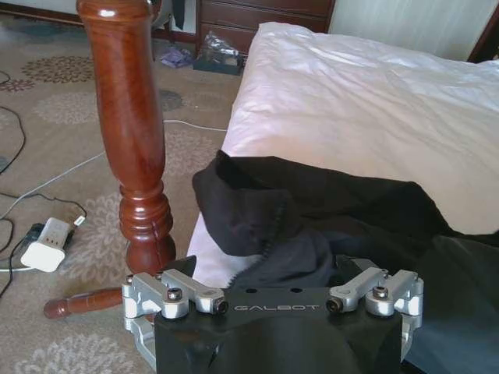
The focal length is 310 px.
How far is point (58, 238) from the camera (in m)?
1.02
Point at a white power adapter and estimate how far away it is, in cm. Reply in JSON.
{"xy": [46, 243], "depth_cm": 95.9}
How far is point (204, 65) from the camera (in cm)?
261.1
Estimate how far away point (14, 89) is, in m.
1.93
